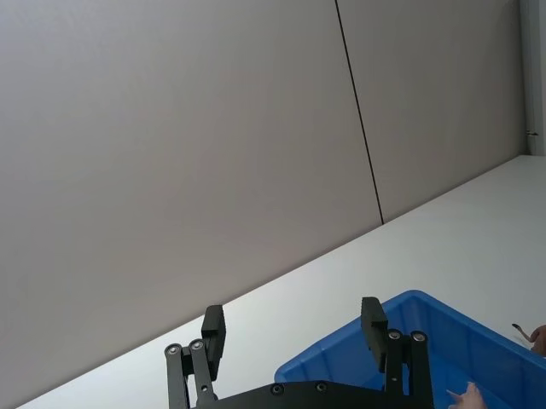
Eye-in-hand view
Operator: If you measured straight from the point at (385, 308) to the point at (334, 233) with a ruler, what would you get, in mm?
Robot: About 303 mm
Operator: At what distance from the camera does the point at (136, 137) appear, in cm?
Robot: About 48 cm
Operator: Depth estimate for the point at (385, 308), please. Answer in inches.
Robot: About 14 in
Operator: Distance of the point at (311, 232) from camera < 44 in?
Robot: Yes
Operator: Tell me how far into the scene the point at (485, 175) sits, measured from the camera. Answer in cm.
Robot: About 75 cm
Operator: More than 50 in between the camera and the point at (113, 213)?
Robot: No
